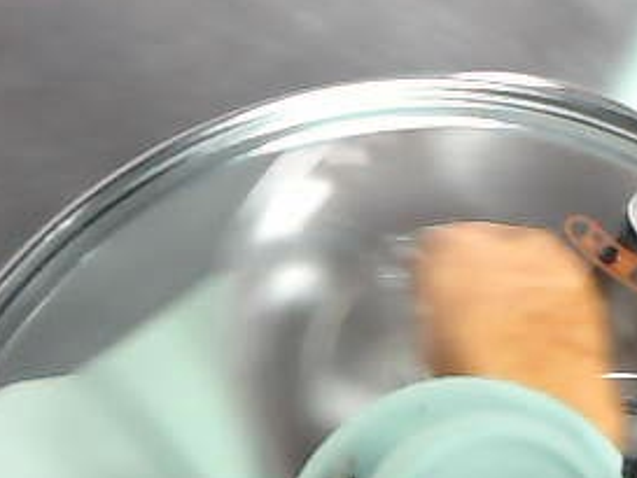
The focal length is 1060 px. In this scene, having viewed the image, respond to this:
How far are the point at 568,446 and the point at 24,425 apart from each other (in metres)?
0.253

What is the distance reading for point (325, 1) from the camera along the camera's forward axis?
1.631 ft

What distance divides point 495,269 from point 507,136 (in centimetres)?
2.3

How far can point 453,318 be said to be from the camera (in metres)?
0.171

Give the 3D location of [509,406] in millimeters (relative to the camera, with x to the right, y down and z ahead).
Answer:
(21, 18, 113)

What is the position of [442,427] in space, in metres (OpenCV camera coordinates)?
(0.013, 0.020, 0.112)

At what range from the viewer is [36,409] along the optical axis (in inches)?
13.26

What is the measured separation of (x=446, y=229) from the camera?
17.7 cm

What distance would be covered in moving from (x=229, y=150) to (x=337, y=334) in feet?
0.113

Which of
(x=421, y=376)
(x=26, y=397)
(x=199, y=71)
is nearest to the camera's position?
(x=421, y=376)

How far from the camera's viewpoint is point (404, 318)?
0.568 ft

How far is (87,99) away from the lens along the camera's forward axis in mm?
473

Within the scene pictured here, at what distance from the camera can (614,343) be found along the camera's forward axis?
0.561 ft

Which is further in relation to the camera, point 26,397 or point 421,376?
point 26,397

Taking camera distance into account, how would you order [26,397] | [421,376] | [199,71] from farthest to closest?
1. [199,71]
2. [26,397]
3. [421,376]

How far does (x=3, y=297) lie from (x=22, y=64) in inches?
13.28

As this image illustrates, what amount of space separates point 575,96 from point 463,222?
2.9cm

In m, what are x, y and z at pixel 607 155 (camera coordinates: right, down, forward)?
(0.049, -0.014, 0.175)

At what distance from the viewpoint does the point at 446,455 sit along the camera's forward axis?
0.110m

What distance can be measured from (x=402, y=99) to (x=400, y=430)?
75 millimetres

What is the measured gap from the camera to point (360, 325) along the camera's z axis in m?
0.175

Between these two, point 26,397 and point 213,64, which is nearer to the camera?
point 26,397
